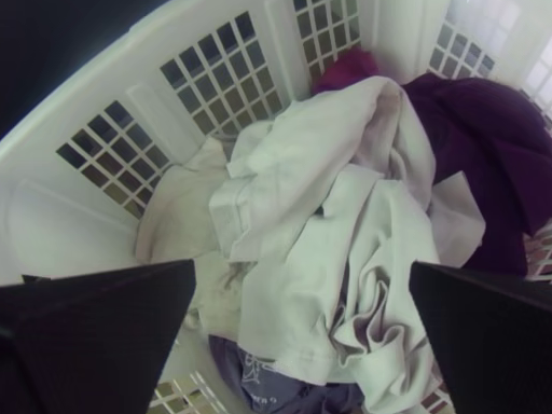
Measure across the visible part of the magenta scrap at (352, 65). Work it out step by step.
Actual size ~ 7.9 cm
Edge pixels: (315, 80), (373, 57)
Size in the image = sqrt((373 - 315)**2 + (80 - 57)**2) = 62 px
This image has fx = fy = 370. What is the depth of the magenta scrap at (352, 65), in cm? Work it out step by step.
Depth = focal length * actual size / size in the image = 370 * 7.9 / 62 = 47.1 cm
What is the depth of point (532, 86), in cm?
33.7
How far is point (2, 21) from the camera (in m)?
0.542
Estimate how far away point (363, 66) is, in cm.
43.7
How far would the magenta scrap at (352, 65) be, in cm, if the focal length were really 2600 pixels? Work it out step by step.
Depth = focal length * actual size / size in the image = 2600 * 7.9 / 62 = 331.3 cm
